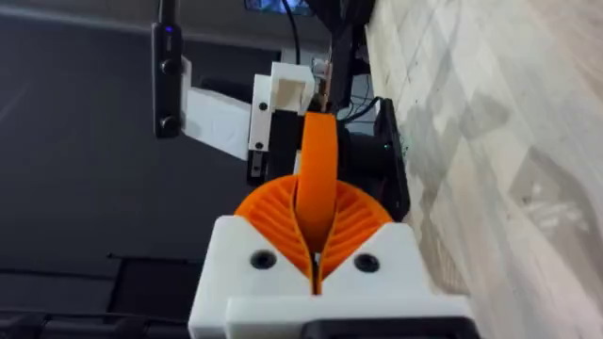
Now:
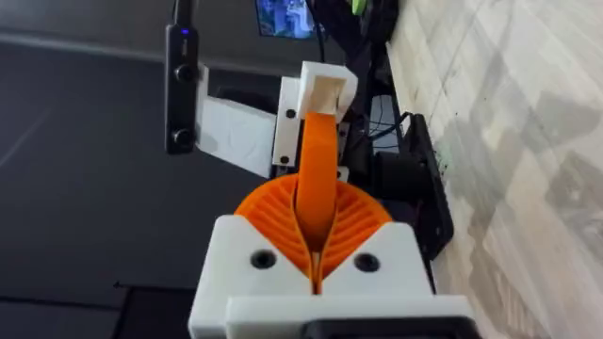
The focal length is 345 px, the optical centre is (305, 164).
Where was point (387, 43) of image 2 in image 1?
[366, 26]
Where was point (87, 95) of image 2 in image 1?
[70, 69]
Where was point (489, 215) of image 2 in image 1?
[435, 191]
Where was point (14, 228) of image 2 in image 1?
[4, 204]
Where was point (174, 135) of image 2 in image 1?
[162, 121]
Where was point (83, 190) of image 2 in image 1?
[72, 166]
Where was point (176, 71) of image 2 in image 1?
[162, 65]
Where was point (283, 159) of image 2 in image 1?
[257, 145]
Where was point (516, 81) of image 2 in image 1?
[459, 77]
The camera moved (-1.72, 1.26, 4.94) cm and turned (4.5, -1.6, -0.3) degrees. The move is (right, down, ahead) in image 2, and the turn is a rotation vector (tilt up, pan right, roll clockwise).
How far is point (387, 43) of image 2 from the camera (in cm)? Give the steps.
Match in image 1: (366, 26)
Lens distortion: small
With the camera's turn undone = (366, 26) rotated by (-4.5, 1.6, 0.3) degrees = (375, 56)
Shift in y = 56 − 43 = 13 px
Pixels from centre = 56 − 164 = -108 px
Depth = (focal length × move down − pixels from centre × move ahead) / shift = (345 × 1.26 − (-108) × 4.94) / 13 = (434.7 − (-533.52)) / 13 = 968.22 / 13 = 74.5 cm
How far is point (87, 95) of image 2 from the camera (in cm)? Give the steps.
Match in image 1: (70, 69)
Lens distortion: small
With the camera's turn undone = (70, 69) rotated by (-4.5, 1.6, 0.3) degrees = (88, 98)
Shift in y = 98 − 95 = 3 px, too small to triangulate
Depth ≈ 304.0 cm
